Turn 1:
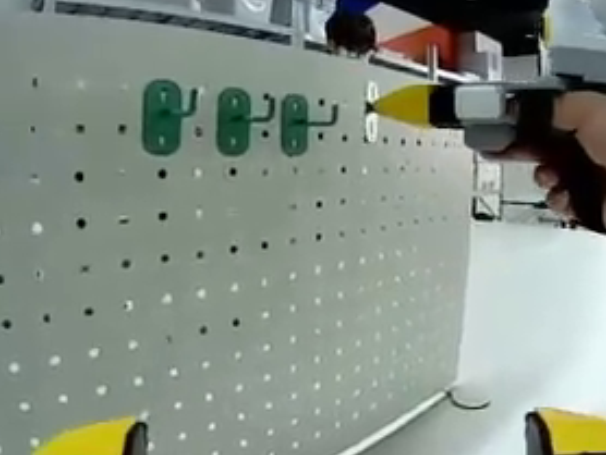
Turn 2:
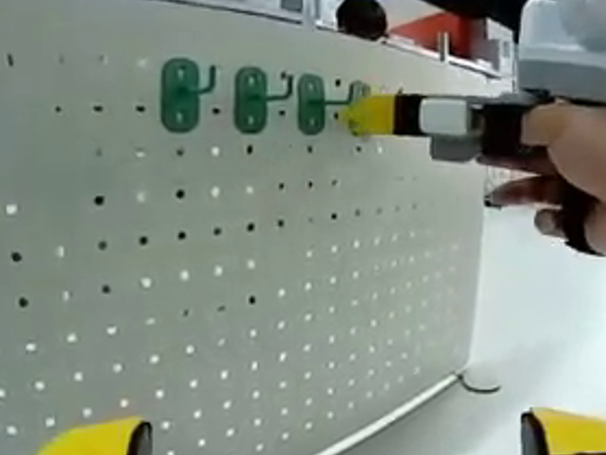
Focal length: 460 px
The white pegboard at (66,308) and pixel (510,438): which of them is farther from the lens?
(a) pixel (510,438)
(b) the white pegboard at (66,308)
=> (a) pixel (510,438)
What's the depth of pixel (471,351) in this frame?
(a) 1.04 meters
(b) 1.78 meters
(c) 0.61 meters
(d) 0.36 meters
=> (c) 0.61 meters
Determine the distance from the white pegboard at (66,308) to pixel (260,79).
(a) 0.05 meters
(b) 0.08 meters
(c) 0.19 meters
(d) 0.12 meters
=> (c) 0.19 meters
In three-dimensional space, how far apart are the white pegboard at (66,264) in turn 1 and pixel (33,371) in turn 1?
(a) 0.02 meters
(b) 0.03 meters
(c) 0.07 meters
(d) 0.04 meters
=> (c) 0.07 meters
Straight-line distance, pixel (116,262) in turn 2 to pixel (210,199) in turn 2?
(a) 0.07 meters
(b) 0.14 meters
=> (a) 0.07 meters
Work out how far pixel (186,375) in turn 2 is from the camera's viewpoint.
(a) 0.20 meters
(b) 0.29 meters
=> (b) 0.29 meters
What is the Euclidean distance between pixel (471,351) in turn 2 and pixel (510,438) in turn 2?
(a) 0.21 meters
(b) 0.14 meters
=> (a) 0.21 meters
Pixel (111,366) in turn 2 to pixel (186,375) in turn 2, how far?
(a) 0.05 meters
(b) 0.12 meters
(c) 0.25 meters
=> (a) 0.05 meters
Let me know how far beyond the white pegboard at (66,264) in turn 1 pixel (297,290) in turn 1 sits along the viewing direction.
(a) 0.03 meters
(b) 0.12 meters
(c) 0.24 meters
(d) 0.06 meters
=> (b) 0.12 meters
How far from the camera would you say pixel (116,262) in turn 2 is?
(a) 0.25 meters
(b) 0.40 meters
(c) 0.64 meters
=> (a) 0.25 meters
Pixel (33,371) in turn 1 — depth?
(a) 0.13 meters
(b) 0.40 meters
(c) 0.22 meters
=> (c) 0.22 meters
